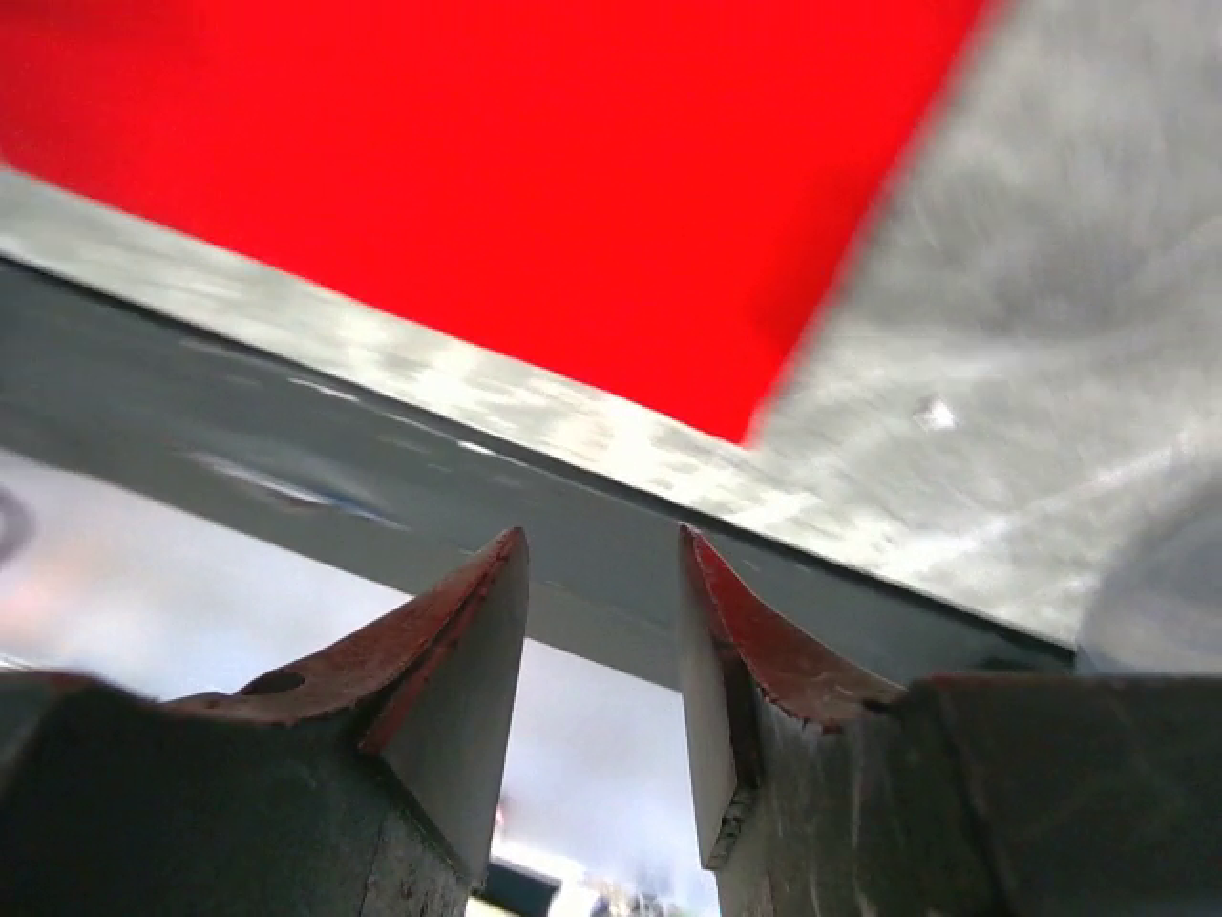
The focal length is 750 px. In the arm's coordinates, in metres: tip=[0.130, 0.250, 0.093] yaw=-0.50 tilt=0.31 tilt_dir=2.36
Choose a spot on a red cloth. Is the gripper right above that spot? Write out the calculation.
Red cloth: pixel (617, 191)
Spot straight below the gripper: (694, 324)
Gap right in the image ≈ -0.021 m
Gap up in the image ≈ 0.036 m
Image right, in the arm's axes = (cos(yaw), sin(yaw)) = (cos(-0.50), sin(-0.50)) = (0.878, -0.479)
Image up, in the arm's axes = (-sin(yaw), cos(yaw)) = (0.479, 0.878)
Move = gap right × image right + gap up × image up = -0.021 × (0.878, -0.479) + 0.036 × (0.479, 0.878) = (-0.001, 0.042) m
Target = tip + move = (0.130, 0.250) + (-0.001, 0.042) = (0.129, 0.292) m
Distance to move = √((-0.001)² + 0.042²) = 0.042 m
Lined up (within 0.02 m)? 0.042 ≥ 0.02, so no
